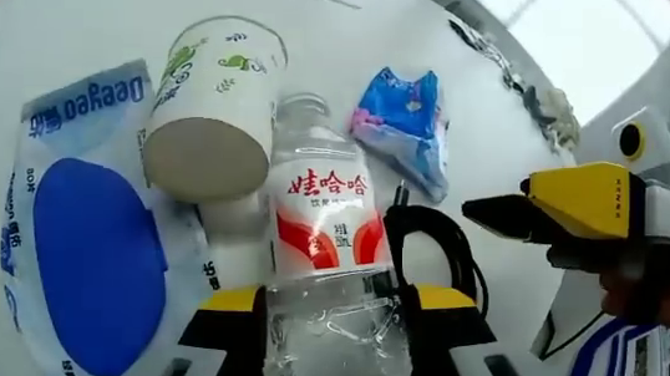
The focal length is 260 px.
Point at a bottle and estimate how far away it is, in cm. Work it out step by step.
Pixel: (311, 217)
Edges: (272, 258), (387, 241)
Size in pixels = sqrt((387 - 272)**2 + (258 - 241)**2) = 116 px
Real size ~ 4.9 cm
Distance = focal length * real size / size in pixels = 260 * 4.9 / 116 = 11.0 cm
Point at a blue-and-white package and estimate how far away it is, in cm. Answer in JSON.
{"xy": [400, 123], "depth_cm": 22.2}
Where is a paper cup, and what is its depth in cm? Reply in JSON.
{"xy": [209, 131], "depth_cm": 8.5}
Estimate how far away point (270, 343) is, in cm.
10.7
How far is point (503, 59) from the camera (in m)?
1.111
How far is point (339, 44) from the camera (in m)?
0.291
